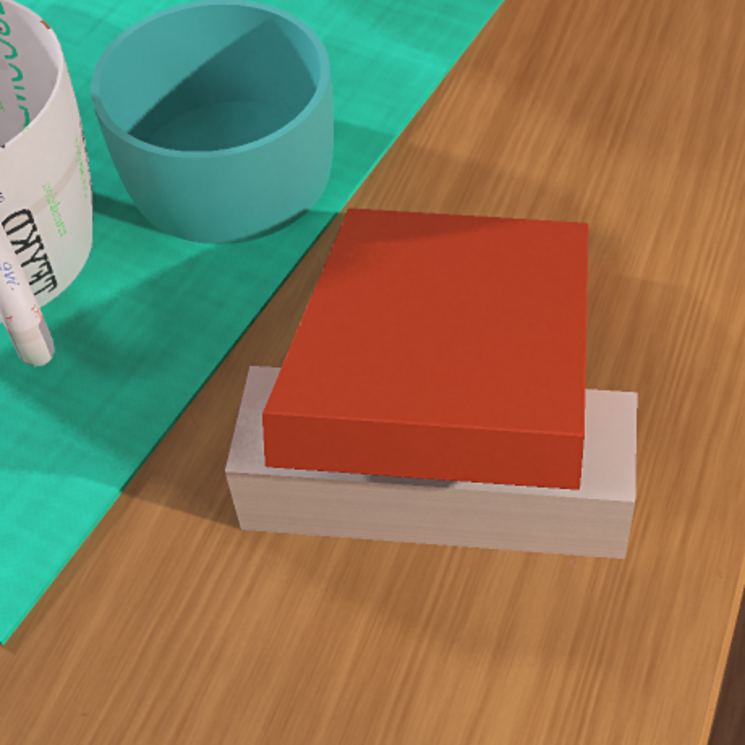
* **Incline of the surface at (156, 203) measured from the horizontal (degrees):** 85
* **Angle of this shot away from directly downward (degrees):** 37
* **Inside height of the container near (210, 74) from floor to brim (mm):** 40
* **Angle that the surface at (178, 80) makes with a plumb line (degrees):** 6
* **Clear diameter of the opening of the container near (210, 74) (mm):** 69
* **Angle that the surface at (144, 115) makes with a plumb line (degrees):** 8
